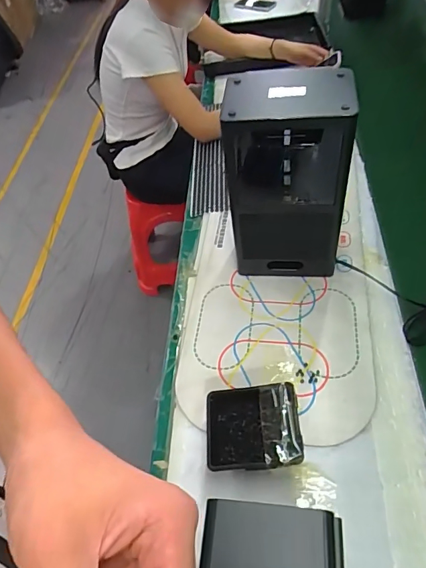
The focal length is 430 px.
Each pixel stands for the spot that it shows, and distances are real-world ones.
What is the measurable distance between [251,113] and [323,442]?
50.6 cm

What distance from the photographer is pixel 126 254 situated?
6.714 ft

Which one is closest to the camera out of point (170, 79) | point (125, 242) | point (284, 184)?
point (284, 184)

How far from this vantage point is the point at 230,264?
0.909 meters

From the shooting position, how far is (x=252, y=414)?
662mm

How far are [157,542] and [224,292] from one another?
0.714 meters

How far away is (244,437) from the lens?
652mm

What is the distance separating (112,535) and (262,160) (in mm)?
626

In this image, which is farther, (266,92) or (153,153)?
(153,153)

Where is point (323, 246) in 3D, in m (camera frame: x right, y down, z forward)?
(0.203, -0.068, 0.787)

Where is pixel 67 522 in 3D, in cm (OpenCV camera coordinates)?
(-5.5, 9.1, 16.4)

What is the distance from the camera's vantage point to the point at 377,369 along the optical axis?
2.388 ft

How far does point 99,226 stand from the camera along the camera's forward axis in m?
2.098

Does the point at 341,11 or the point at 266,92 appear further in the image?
the point at 341,11

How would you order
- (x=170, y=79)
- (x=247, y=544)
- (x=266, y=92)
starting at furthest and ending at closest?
1. (x=170, y=79)
2. (x=266, y=92)
3. (x=247, y=544)

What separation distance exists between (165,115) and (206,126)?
0.419 feet

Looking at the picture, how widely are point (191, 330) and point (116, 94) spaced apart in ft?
2.570

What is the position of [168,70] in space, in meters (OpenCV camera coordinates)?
(-0.113, -0.543, 1.092)

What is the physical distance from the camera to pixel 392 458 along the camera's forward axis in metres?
0.636

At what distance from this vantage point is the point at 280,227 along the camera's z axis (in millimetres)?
757

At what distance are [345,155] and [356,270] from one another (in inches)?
10.59

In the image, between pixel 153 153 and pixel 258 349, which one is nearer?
pixel 258 349

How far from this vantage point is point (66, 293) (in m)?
2.099
